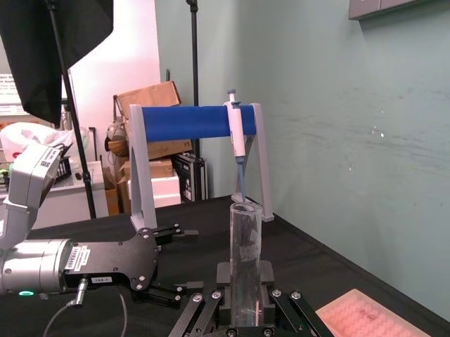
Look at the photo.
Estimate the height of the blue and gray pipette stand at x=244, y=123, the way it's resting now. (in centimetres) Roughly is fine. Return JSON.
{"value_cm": 27}
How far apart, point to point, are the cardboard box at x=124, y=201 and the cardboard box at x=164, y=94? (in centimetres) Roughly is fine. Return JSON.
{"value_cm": 74}
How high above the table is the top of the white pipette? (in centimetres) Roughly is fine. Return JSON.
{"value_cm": 27}
